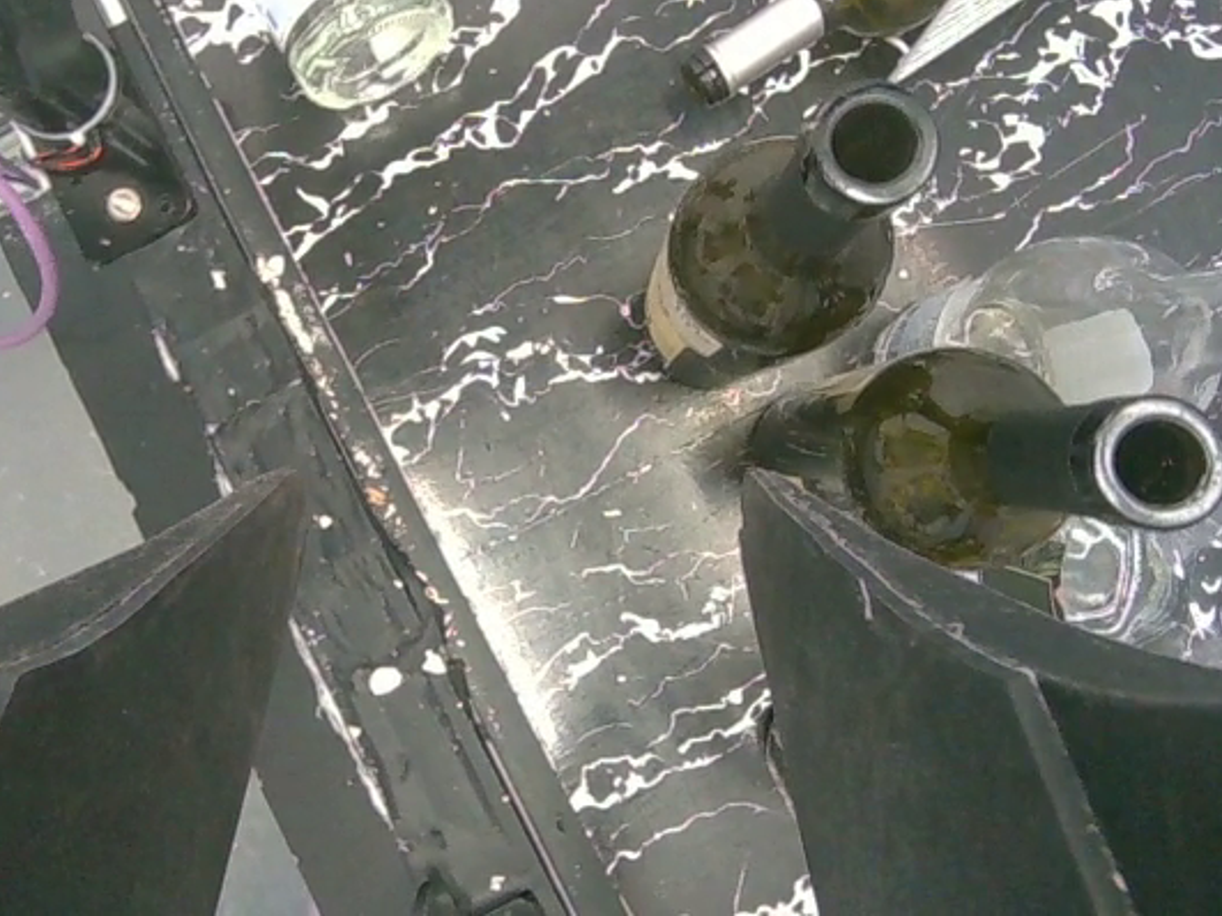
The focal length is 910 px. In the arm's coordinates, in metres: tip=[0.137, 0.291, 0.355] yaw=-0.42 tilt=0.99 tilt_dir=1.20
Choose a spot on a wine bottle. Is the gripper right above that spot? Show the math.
Wine bottle: at (953, 449)
Going straight down, the gripper lands at: (570, 487)
Gap right in the picture ~ 0.118 m
Gap up in the picture ~ 0.011 m
Picture right, in the arm's axes = (cos(yaw), sin(yaw)) = (cos(-0.42), sin(-0.42)) = (0.913, -0.408)
Picture up, in the arm's axes = (-sin(yaw), cos(yaw)) = (0.408, 0.913)
Move = gap right * picture right + gap up * picture up = 0.118 * (0.913, -0.408) + 0.011 * (0.408, 0.913) = (0.112, -0.038) m
Goal = tip + move = (0.137, 0.291) + (0.112, -0.038) = (0.249, 0.253) m
Length of the move = sqrt(0.112**2 + (-0.038)**2) = 0.118 m
Lined up (within 0.02 m)? 0.118 >= 0.02, so no
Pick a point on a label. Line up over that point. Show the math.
Label: at (1096, 353)
Going straight down, the gripper lands at: (570, 487)
Gap right in the picture ~ 0.187 m
Gap up in the picture ~ 0.046 m
Picture right, in the arm's axes = (cos(yaw), sin(yaw)) = (cos(-0.42), sin(-0.42)) = (0.913, -0.408)
Picture up, in the arm's axes = (-sin(yaw), cos(yaw)) = (0.408, 0.913)
Move = gap right * picture right + gap up * picture up = 0.187 * (0.913, -0.408) + 0.046 * (0.408, 0.913) = (0.189, -0.034) m
Goal = tip + move = (0.137, 0.291) + (0.189, -0.034) = (0.326, 0.257) m
Length of the move = sqrt(0.189**2 + (-0.034)**2) = 0.192 m
Lined up before moving (within 0.02 m)? 0.192 >= 0.02, so no
